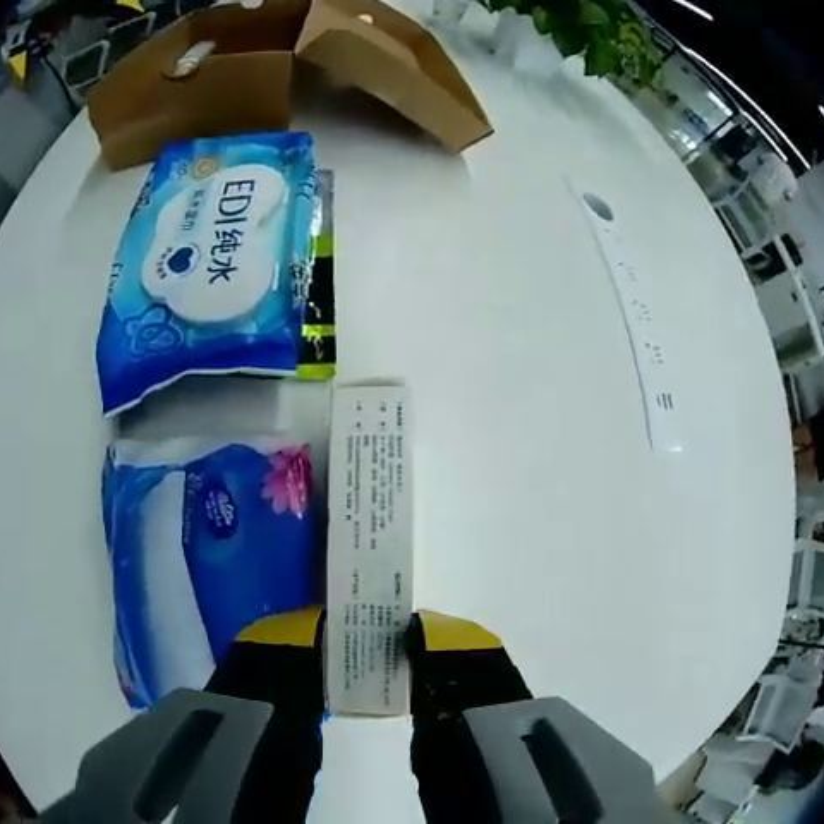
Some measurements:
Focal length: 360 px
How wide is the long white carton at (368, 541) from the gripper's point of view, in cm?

Looks like 2.7 centimetres.

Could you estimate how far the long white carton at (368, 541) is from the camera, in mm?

Roughly 109 millimetres from the viewpoint.

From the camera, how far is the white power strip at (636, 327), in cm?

Around 23.9 centimetres.

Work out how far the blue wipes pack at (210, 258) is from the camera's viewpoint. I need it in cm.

Close to 15.0 centimetres.

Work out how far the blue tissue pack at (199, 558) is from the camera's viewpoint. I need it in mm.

104 millimetres.

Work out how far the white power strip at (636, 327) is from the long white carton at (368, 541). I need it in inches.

11.6 inches

